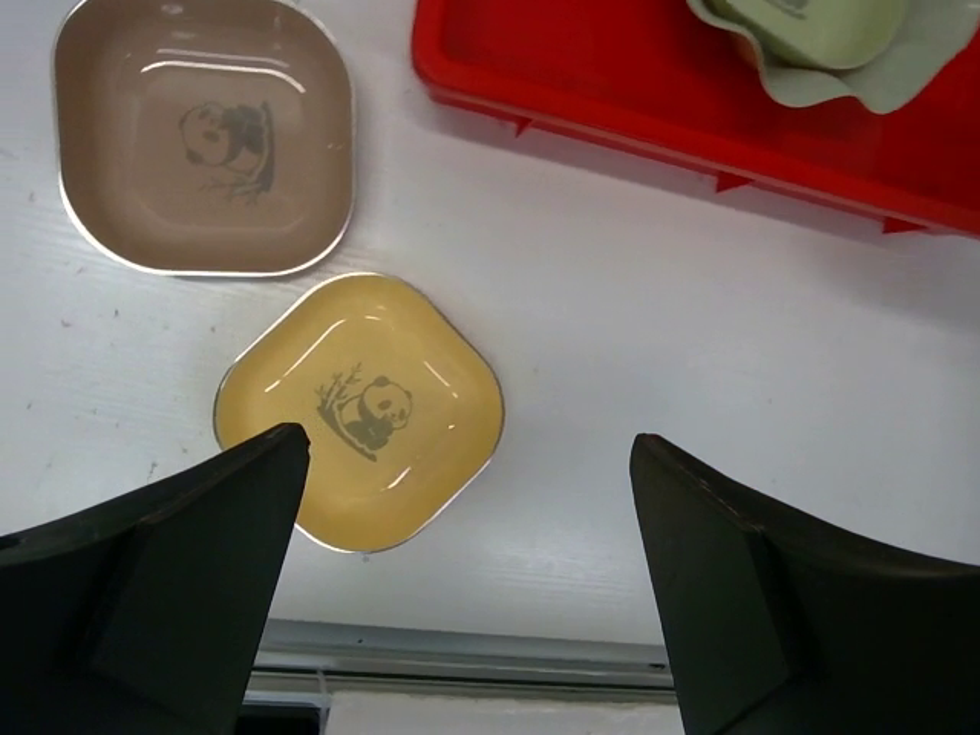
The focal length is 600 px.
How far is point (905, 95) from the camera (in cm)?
36.7
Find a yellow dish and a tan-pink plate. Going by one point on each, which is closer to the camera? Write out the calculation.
Yellow dish: pixel (395, 401), depth ~ 37.6 cm
Tan-pink plate: pixel (205, 111), depth ~ 33.2 cm
Comparison: 33.2 < 37.6
Closer to the camera: tan-pink plate
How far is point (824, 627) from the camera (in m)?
0.062
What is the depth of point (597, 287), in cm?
40.0
